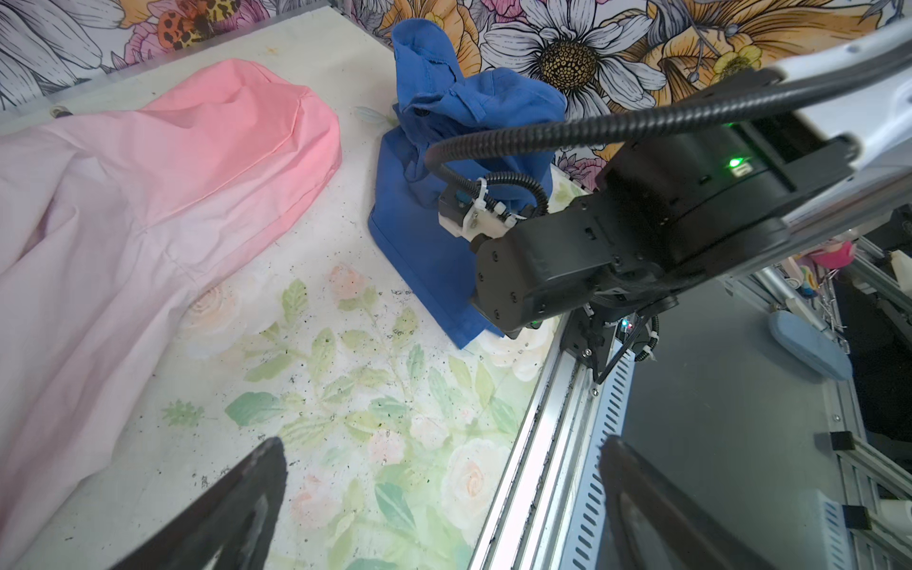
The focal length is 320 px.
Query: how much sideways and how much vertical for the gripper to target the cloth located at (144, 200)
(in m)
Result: left: 0.313 m, then up: 0.003 m
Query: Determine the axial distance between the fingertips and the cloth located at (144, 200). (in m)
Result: 0.276 m
